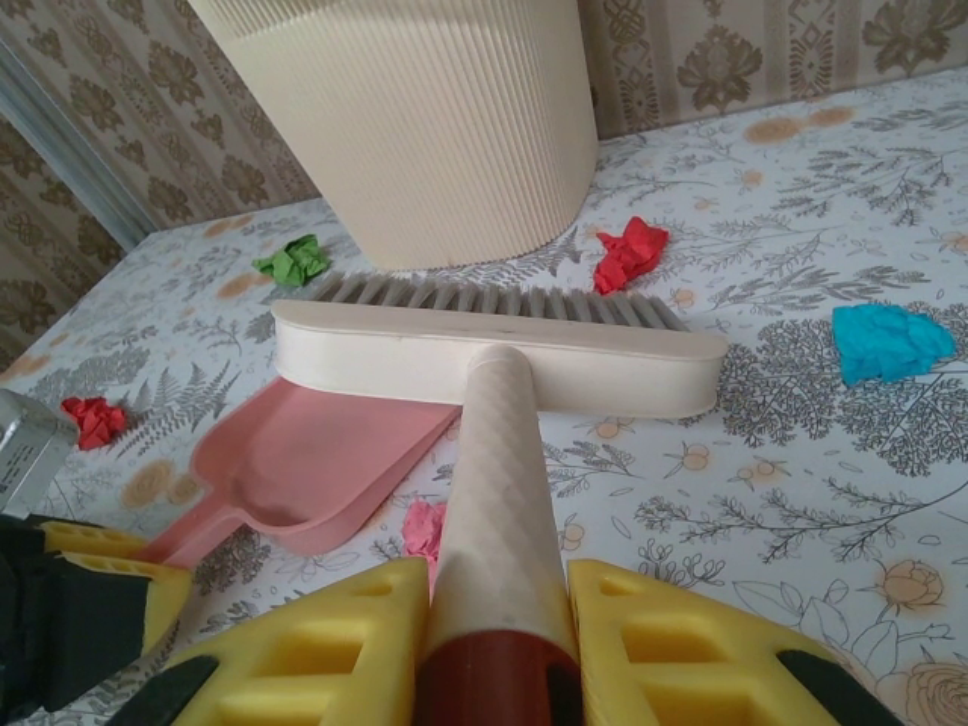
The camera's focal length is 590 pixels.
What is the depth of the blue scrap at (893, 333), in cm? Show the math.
Actual size ≈ 3.3 cm
Edges: (891, 306), (897, 379)
Apparent size = √((897 − 891)² + (379 − 306)²) = 73 px
Distance from the camera = focal length × actual size / apparent size = 590 × 3.3 / 73 = 26.7 cm
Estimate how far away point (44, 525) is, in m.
0.270
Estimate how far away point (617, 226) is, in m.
0.435
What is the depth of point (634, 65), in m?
0.526
